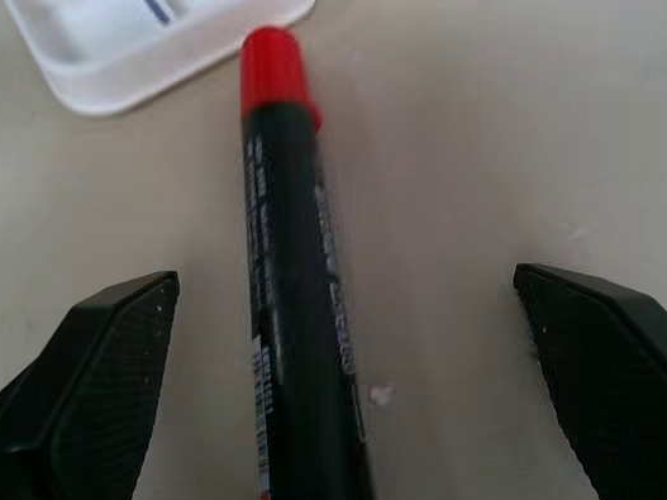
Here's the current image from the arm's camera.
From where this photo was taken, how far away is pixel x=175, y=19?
About 0.139 meters.

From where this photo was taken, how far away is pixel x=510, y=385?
About 0.094 meters.

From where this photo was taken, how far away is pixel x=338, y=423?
About 0.079 meters.

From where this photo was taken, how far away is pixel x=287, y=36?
About 0.115 meters.

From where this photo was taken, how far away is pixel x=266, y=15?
About 0.136 meters.

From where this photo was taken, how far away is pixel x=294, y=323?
About 0.086 meters.

